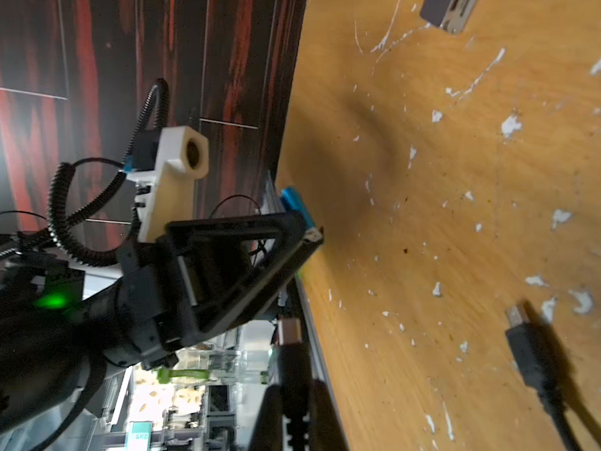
**Question:** The surface at (227, 43) is how far from the camera (m)?
**Answer:** Estimated at 0.584 m.

**Question:** how far between the surface at (227, 43) and the surface at (174, 165)
Use m.
**Answer:** Just about 0.465 m.

**Question:** Please give distance of the surface at (366, 17) from the surface at (36, 315). Use m.
**Answer:** Best guess: 0.309 m.

